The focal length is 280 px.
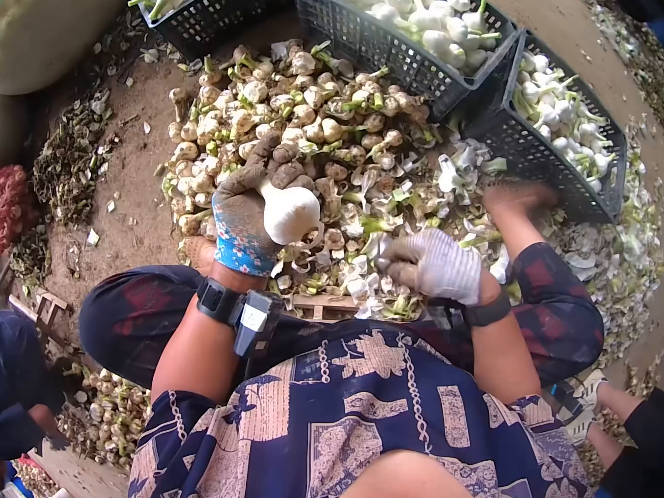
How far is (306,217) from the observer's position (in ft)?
0.820

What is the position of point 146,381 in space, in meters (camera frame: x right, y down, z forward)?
(-0.228, 0.163, 0.266)

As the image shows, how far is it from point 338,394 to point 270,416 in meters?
0.064

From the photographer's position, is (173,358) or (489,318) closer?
(173,358)

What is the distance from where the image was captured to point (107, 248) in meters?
0.664

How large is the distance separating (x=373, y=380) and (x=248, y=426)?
0.124 meters

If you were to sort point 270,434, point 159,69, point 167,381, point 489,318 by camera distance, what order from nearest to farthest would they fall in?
point 270,434 → point 167,381 → point 489,318 → point 159,69

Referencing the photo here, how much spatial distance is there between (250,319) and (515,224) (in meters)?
0.587

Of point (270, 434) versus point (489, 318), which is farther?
point (489, 318)

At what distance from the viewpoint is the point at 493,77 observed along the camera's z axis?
0.511 metres

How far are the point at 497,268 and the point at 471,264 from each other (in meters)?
0.399

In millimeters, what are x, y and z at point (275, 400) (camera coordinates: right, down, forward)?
(-47, 131, 217)

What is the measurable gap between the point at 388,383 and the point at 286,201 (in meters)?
0.202

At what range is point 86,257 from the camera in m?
0.667

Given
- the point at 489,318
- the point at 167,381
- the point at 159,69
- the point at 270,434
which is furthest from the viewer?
the point at 159,69

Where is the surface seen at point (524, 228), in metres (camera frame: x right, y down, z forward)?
(0.435, -0.050, 0.527)

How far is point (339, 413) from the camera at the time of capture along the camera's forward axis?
0.206 meters

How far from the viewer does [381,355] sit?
284 millimetres

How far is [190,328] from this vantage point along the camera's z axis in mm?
260

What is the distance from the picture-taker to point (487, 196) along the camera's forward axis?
1.988ft

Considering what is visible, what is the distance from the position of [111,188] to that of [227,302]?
2.336 feet

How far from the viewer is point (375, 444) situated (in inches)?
6.95
